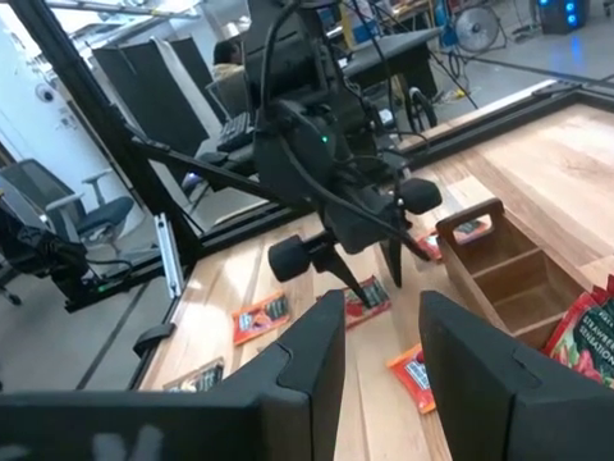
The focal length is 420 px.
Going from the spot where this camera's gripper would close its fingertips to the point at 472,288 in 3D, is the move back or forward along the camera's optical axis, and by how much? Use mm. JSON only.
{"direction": "forward", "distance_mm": 221}

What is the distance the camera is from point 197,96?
487.2 cm

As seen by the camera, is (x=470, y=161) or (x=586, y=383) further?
(x=470, y=161)

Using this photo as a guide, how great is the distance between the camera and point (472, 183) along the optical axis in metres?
0.57

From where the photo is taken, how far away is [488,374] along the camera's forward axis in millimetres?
64

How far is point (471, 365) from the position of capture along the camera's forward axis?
0.07 metres

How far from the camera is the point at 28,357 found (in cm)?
295.0

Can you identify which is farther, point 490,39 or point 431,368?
point 490,39

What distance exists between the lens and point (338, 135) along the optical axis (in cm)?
38.2

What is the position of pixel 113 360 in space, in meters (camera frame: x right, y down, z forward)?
(-1.091, 0.737, 2.433)

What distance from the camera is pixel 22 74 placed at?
3731mm

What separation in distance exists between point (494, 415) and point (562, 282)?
309 millimetres

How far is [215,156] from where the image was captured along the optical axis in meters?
1.14

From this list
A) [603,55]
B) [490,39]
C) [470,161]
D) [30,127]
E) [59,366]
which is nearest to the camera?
[470,161]

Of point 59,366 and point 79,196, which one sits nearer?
point 59,366

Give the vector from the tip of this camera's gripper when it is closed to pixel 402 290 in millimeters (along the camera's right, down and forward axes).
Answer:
(85, 46, 337)

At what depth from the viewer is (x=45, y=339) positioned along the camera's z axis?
10.229ft

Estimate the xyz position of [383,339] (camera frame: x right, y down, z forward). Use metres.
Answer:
(0.074, 0.106, 0.396)

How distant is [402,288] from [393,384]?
12.7cm

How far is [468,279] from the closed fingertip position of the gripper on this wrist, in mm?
261

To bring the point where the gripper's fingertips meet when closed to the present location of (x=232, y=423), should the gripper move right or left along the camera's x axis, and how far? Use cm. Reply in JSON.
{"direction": "left", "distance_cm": 2.6}

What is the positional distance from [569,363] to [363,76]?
952mm

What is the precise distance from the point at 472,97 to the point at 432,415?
372.6 cm

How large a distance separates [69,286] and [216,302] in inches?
14.88

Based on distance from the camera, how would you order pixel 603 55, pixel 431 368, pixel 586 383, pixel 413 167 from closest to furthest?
1. pixel 586 383
2. pixel 431 368
3. pixel 413 167
4. pixel 603 55

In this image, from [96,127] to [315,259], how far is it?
46.7 centimetres

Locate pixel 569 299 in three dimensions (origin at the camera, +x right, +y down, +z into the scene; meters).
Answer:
(0.209, 0.054, 0.310)
